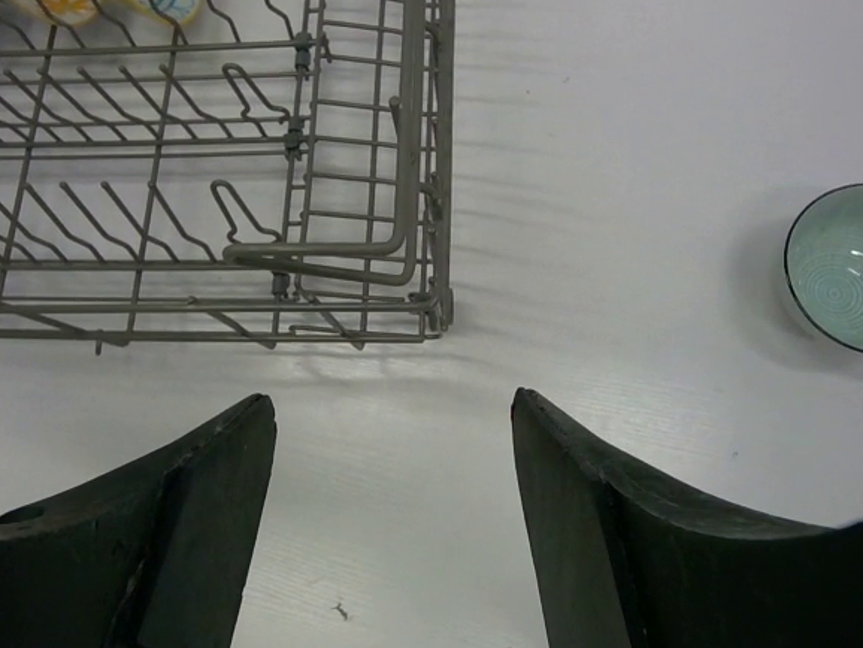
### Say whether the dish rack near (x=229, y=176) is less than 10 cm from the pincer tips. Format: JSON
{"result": false}

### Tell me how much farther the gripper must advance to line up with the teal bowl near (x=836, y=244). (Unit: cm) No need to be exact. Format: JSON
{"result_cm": 22}

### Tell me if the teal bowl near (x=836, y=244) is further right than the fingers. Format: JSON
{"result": true}

